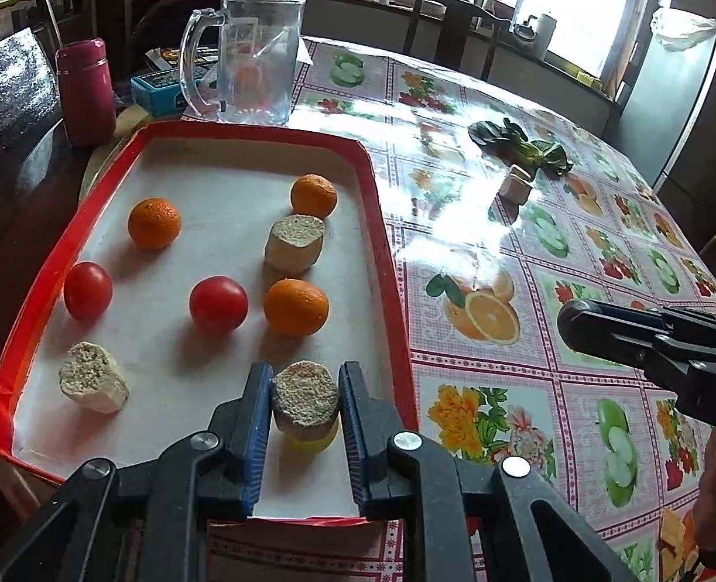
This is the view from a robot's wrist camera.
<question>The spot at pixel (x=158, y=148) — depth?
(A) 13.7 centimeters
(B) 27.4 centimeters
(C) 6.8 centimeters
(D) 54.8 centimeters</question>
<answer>B</answer>
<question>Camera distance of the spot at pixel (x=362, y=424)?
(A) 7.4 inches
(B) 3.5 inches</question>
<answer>B</answer>
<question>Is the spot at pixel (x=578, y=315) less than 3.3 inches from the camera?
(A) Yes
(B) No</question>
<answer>B</answer>
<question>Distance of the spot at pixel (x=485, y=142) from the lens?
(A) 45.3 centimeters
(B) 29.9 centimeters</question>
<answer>A</answer>
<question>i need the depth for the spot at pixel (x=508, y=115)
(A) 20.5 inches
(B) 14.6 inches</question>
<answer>A</answer>
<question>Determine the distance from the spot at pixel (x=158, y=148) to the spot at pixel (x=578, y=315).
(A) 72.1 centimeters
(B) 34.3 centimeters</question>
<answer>B</answer>
